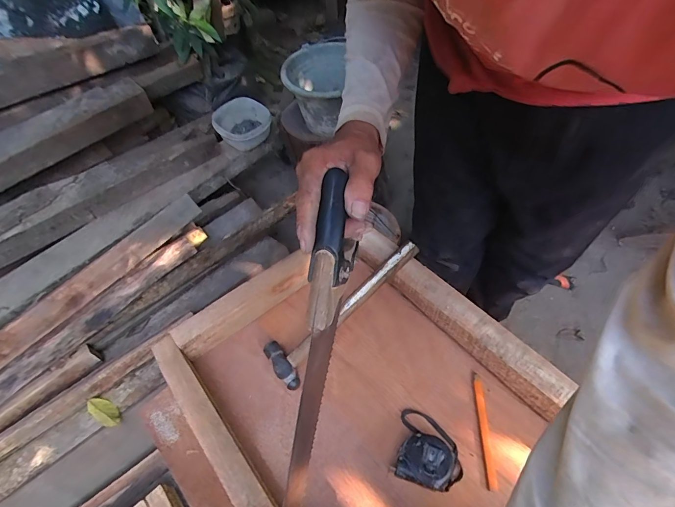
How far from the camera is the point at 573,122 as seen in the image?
1.428 ft

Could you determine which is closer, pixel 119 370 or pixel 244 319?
pixel 244 319

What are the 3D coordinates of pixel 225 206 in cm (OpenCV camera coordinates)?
(-35.8, -15.0, 116.1)

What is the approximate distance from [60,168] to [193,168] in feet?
1.322

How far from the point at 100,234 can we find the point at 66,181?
0.173 m

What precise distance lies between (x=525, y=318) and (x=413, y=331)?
63.1 cm

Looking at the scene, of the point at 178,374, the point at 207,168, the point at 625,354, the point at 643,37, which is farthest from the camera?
the point at 207,168

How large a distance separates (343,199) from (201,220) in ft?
2.852

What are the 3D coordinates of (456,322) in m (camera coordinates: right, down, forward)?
(0.174, 0.101, 0.533)

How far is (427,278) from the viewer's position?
1.908 feet

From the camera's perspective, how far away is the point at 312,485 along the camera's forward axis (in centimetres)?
46.6

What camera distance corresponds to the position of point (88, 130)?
1.076 m

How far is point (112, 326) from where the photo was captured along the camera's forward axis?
2.985ft

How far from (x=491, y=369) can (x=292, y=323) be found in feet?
1.017

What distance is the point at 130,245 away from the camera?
0.888 meters

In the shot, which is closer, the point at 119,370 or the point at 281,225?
the point at 119,370

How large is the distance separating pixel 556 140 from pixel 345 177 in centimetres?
31.0

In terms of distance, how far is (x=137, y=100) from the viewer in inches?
46.44

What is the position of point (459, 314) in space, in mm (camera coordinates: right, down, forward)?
(180, 90, 536)

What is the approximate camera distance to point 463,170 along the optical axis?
0.597 m

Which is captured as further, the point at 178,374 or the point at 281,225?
the point at 281,225

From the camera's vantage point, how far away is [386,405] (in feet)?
1.711

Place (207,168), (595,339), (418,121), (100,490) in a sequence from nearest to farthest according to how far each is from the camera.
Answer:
1. (418,121)
2. (100,490)
3. (595,339)
4. (207,168)
